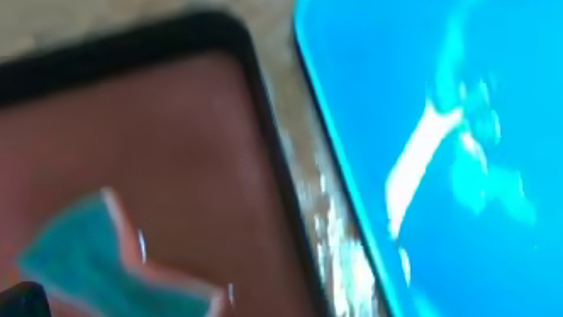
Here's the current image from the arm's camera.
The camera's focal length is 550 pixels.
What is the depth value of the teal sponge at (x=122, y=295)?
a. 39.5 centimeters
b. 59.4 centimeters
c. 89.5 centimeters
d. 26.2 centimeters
d.
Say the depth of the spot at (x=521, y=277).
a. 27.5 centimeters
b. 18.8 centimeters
a.
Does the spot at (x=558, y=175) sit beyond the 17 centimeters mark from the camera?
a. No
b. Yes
b.
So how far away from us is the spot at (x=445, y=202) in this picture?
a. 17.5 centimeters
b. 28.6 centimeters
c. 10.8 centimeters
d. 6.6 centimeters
b.
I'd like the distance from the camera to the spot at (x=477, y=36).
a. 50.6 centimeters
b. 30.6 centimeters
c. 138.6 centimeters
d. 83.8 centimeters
b.
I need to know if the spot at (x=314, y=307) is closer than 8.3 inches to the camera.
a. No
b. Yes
a.
